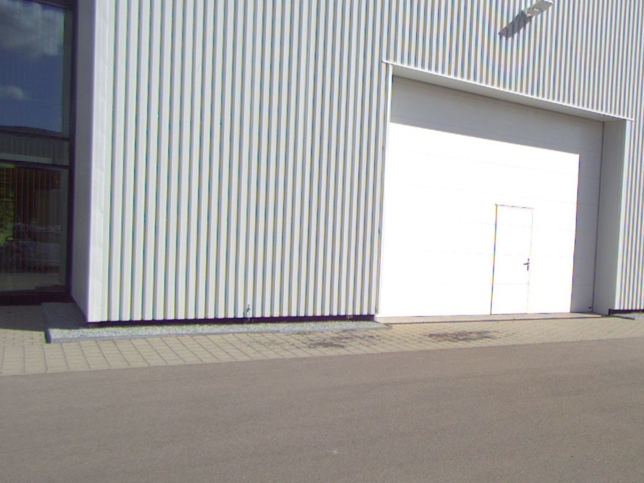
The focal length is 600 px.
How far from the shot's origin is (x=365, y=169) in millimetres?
10326

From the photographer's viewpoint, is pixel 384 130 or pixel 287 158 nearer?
pixel 287 158

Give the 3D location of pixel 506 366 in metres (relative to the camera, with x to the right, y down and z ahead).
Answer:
(2.35, 1.52, 7.37)

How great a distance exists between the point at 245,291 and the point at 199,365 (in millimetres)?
2722

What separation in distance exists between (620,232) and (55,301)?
12.0 metres

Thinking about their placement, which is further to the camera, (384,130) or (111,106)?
(384,130)

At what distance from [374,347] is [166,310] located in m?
3.12

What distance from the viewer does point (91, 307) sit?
8.57 meters

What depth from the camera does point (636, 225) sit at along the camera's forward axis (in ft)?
44.5

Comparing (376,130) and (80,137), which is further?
(376,130)

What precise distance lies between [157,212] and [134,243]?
0.51m

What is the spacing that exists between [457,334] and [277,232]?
10.8 ft

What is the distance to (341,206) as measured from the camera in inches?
400

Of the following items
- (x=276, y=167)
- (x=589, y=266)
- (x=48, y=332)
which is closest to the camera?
(x=48, y=332)

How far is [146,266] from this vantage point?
8844 millimetres

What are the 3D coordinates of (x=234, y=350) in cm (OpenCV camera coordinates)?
(-106, 130, 751)

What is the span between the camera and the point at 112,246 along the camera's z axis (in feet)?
28.4

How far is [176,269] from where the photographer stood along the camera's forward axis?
904 centimetres

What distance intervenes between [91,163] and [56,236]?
400 centimetres

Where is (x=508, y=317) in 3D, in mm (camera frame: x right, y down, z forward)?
(3725, 1458, 11610)

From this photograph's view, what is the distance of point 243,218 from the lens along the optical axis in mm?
9470

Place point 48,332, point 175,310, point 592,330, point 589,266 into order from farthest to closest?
point 589,266 → point 592,330 → point 175,310 → point 48,332

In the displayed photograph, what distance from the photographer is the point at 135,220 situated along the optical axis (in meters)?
8.78
